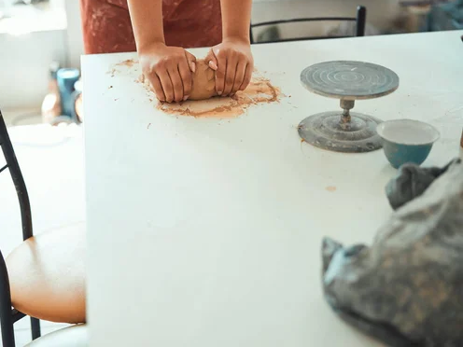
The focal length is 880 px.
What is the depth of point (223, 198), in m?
1.773
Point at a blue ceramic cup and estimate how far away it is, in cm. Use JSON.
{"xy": [407, 141], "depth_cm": 183.1}
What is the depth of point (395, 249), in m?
1.436
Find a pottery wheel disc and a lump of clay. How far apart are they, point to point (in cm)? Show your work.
Pottery wheel disc: at (349, 79), depth ≈ 193.4 cm
Lump of clay: at (203, 82), depth ≈ 214.4 cm
Difference across the image ≈ 31.7 cm
Depth difference = 214.4 − 193.4 = 21.0 cm
Total distance = √(difference across the image² + depth difference²) = √(31.7² + 21.0²) = 38.0 cm
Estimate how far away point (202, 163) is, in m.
1.891
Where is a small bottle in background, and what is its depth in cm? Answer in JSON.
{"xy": [51, 97], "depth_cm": 383.8}
